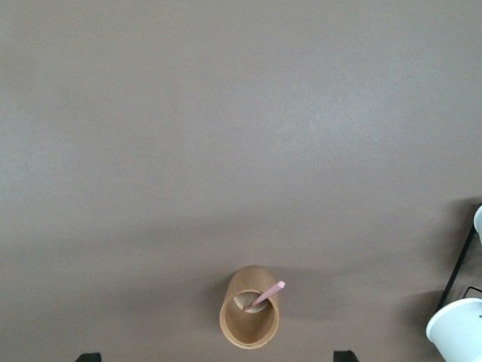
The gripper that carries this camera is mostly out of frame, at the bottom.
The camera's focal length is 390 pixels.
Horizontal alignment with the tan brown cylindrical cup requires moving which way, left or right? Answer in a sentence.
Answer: To reach the tan brown cylindrical cup, the hand has to go right.
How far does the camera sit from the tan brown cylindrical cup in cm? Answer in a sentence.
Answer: The camera is separated from the tan brown cylindrical cup by 56.8 centimetres.
